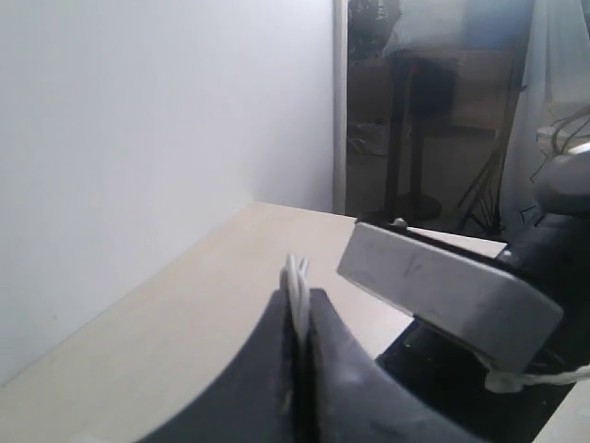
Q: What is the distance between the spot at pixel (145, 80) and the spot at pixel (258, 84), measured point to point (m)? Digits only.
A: 0.372
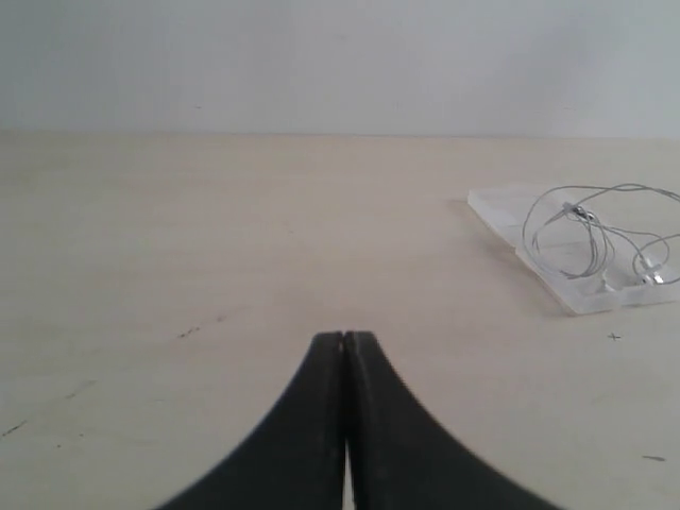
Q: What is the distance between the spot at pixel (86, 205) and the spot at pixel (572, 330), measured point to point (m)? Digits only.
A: 0.446
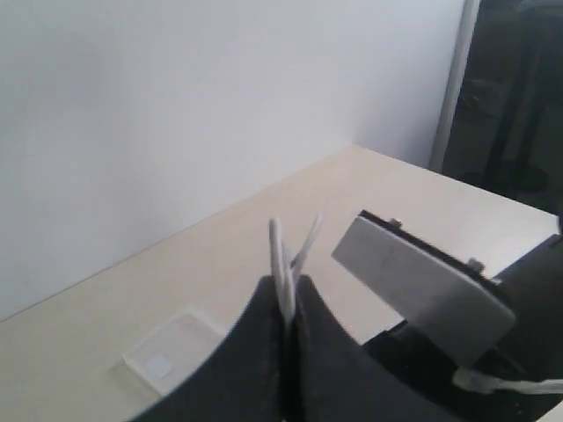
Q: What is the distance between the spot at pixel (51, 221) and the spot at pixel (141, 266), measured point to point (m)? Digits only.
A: 0.162
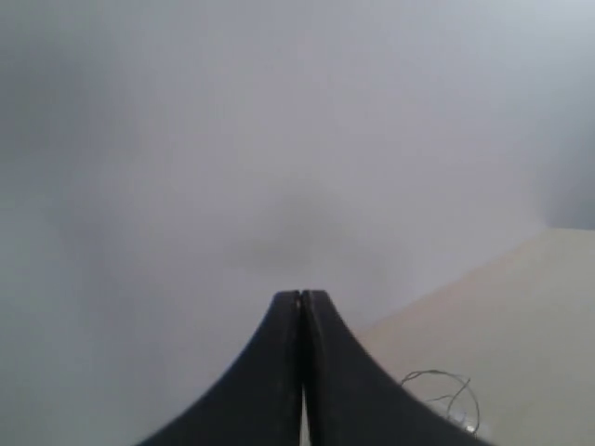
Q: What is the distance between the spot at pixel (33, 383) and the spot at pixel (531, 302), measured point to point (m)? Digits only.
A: 0.792
